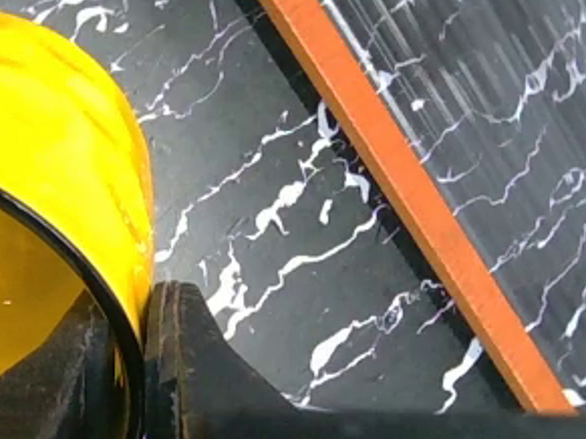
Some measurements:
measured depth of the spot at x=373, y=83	0.369 meters
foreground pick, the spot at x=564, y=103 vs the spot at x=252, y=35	The spot at x=252, y=35
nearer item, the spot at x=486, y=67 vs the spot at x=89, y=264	The spot at x=89, y=264
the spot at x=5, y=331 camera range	0.169 meters
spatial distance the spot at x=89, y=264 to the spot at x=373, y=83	0.273 meters
